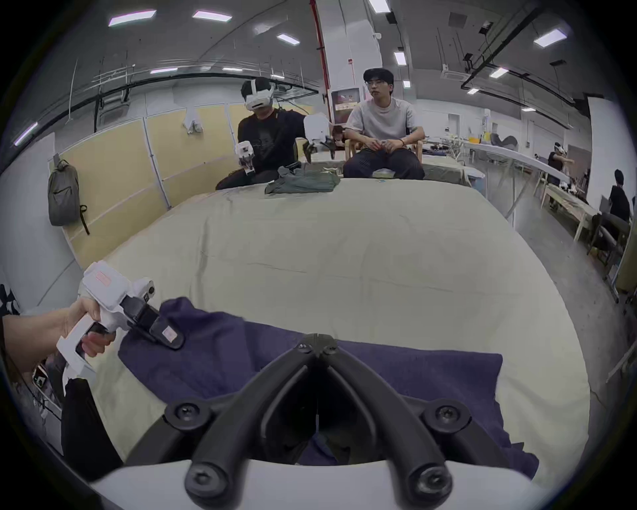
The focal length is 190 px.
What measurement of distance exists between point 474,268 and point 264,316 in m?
0.392

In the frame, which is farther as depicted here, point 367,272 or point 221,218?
point 221,218

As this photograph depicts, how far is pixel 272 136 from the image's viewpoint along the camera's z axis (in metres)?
1.142

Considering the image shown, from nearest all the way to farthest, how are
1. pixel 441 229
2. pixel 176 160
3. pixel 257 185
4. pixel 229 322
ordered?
pixel 229 322, pixel 441 229, pixel 257 185, pixel 176 160

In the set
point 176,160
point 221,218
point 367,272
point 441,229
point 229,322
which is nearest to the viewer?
point 229,322

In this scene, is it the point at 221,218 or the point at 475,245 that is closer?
the point at 475,245

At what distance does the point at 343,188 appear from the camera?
0.757m

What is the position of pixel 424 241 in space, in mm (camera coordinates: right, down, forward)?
(235, -32, 376)

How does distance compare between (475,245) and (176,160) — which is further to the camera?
(176,160)

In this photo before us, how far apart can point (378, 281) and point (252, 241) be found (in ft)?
1.087

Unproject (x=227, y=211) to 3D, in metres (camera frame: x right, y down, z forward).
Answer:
(-0.387, -0.189, 0.732)

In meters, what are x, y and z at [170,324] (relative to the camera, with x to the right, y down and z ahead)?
(-0.253, 0.119, 0.245)

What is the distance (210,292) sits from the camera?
331mm

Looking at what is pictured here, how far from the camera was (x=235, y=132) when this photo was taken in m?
1.795

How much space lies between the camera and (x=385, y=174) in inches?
46.85

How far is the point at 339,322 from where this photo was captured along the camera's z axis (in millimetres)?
250

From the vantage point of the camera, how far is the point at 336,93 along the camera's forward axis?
2.736 metres

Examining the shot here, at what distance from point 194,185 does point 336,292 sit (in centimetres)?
191.6

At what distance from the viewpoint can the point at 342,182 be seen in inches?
33.03

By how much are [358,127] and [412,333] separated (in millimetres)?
1447

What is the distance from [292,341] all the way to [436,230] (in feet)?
1.338

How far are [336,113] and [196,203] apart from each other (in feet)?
10.868

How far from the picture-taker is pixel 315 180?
760mm
